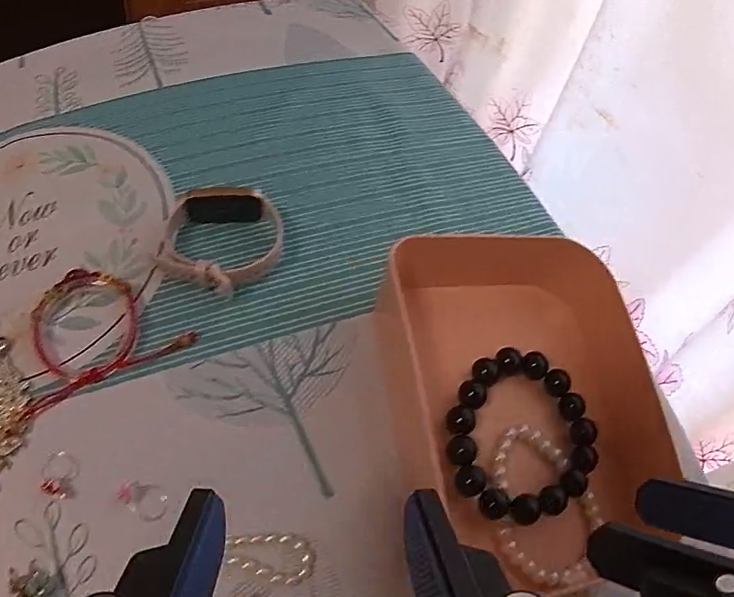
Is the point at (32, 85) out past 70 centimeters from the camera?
Nope
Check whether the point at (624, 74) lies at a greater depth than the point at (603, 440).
Yep
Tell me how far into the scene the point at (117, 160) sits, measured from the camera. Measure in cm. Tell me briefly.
About 32.6 centimeters from the camera.
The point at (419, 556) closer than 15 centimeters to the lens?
Yep
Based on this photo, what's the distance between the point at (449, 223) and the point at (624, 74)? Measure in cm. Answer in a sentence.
I get 18.9 centimeters.
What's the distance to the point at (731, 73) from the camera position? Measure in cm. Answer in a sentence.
The point at (731, 73) sits about 29.1 centimeters away.
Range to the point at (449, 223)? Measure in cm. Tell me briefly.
34.0 centimeters.
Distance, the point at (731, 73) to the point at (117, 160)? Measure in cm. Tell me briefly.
Roughly 42.3 centimeters in a straight line.
